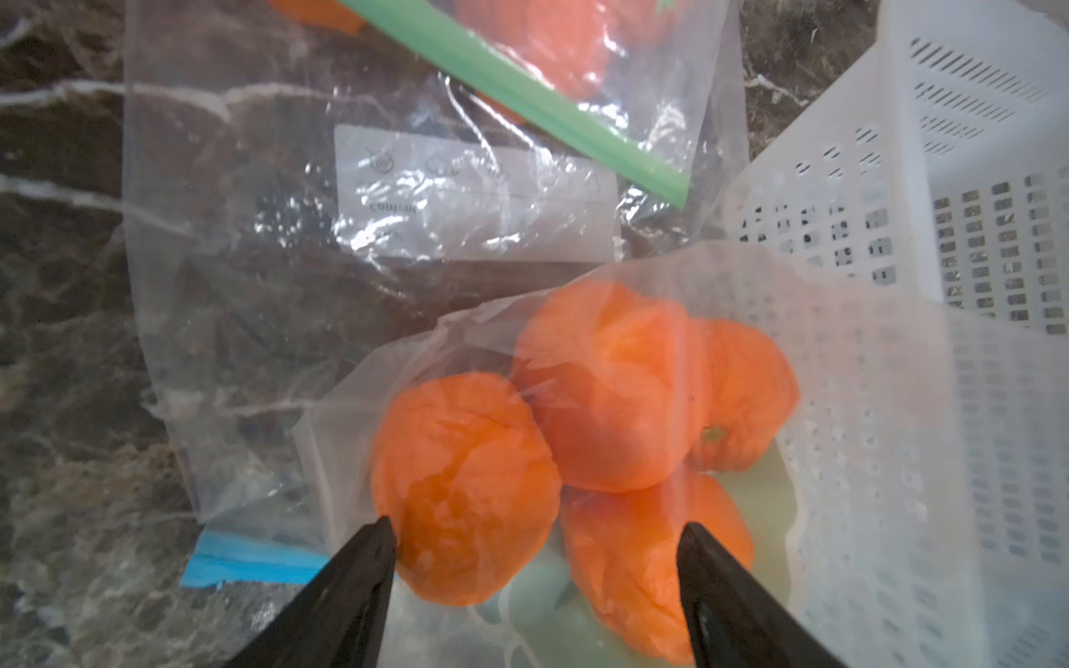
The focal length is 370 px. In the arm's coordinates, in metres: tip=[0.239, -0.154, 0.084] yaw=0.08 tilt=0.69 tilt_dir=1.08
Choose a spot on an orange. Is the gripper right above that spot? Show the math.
Orange: at (465, 479)
Spot straight below the gripper: (514, 527)
Gap right in the image ~ -0.014 m
Gap up in the image ~ 0.014 m
Image right, in the arm's axes = (cos(yaw), sin(yaw)) = (cos(0.08), sin(0.08)) = (0.997, 0.080)
Image up, in the arm's axes = (-sin(yaw), cos(yaw)) = (-0.080, 0.997)
Move = gap right * image right + gap up * image up = -0.014 * (0.997, 0.080) + 0.014 * (-0.080, 0.997) = (-0.015, 0.013) m
Goal = tip + move = (0.239, -0.154) + (-0.015, 0.013) = (0.224, -0.141) m
Length of the move = sqrt((-0.015)**2 + 0.013**2) = 0.01985 m
Lined up (within 0.02 m)? 0.01985 < 0.02, so yes
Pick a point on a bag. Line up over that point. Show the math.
Bag: at (926, 383)
Spot straight below the gripper: (514, 527)
Gap right in the image ~ 0.137 m
Gap up in the image ~ 0.036 m
Image right, in the arm's axes = (cos(yaw), sin(yaw)) = (cos(0.08), sin(0.08)) = (0.997, 0.080)
Image up, in the arm's axes = (-sin(yaw), cos(yaw)) = (-0.080, 0.997)
Move = gap right * image right + gap up * image up = 0.137 * (0.997, 0.080) + 0.036 * (-0.080, 0.997) = (0.134, 0.047) m
Goal = tip + move = (0.239, -0.154) + (0.134, 0.047) = (0.373, -0.107) m
Length of the move = sqrt(0.134**2 + 0.047**2) = 0.142 m
Lined up before the move (within 0.02 m)? 0.142 >= 0.02, so no
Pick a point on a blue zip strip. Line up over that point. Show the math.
Blue zip strip: at (228, 558)
Spot straight below the gripper: (514, 527)
Gap right in the image ~ -0.079 m
Gap up in the image ~ -0.015 m
Image right, in the arm's axes = (cos(yaw), sin(yaw)) = (cos(0.08), sin(0.08)) = (0.997, 0.080)
Image up, in the arm's axes = (-sin(yaw), cos(yaw)) = (-0.080, 0.997)
Move = gap right * image right + gap up * image up = -0.079 * (0.997, 0.080) + (-0.015) * (-0.080, 0.997) = (-0.078, -0.021) m
Goal = tip + move = (0.239, -0.154) + (-0.078, -0.021) = (0.161, -0.175) m
Length of the move = sqrt((-0.078)**2 + (-0.021)**2) = 0.081 m
Lined up before the move (within 0.02 m)? 0.081 >= 0.02, so no
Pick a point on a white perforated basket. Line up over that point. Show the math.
White perforated basket: at (911, 184)
Spot straight below the gripper: (514, 527)
Gap right in the image ~ 0.127 m
Gap up in the image ~ 0.099 m
Image right, in the arm's axes = (cos(yaw), sin(yaw)) = (cos(0.08), sin(0.08)) = (0.997, 0.080)
Image up, in the arm's axes = (-sin(yaw), cos(yaw)) = (-0.080, 0.997)
Move = gap right * image right + gap up * image up = 0.127 * (0.997, 0.080) + 0.099 * (-0.080, 0.997) = (0.119, 0.109) m
Goal = tip + move = (0.239, -0.154) + (0.119, 0.109) = (0.358, -0.045) m
Length of the move = sqrt(0.119**2 + 0.109**2) = 0.161 m
Lined up before the move (within 0.02 m)? 0.161 >= 0.02, so no
